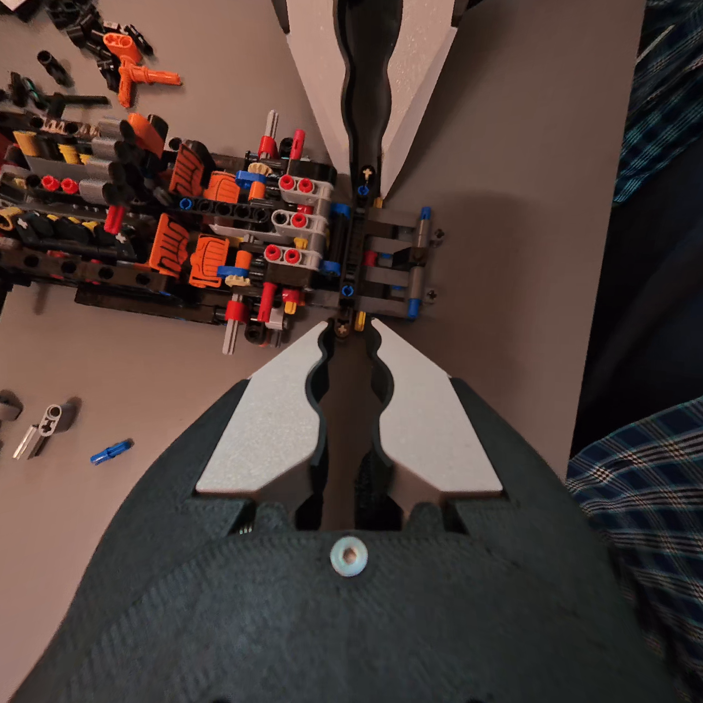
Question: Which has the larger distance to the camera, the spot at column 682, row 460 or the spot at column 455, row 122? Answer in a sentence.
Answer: The spot at column 455, row 122 sits farther back.

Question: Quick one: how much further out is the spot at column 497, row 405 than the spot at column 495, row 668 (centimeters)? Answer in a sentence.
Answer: Depth difference is 11.6 cm.

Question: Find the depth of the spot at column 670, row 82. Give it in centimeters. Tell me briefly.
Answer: Depth: 18.8 cm.

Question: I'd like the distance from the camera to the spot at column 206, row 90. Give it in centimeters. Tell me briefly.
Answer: Approximately 16.5 cm.

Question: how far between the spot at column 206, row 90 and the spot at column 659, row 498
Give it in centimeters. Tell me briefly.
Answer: Straight line: 32.2 cm.

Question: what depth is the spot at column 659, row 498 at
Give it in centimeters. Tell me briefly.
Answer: Roughly 14.8 cm from the viewpoint.

